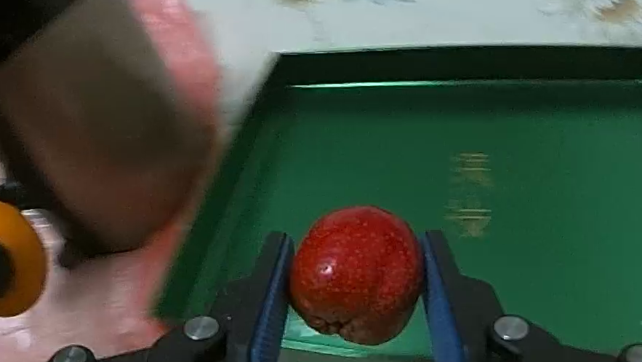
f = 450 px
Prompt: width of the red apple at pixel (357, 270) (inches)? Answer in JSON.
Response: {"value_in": 1.2}

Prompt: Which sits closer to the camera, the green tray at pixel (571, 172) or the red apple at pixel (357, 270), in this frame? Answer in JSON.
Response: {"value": "red apple"}

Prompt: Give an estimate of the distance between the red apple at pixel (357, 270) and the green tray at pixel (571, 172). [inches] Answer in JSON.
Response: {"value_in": 7.9}

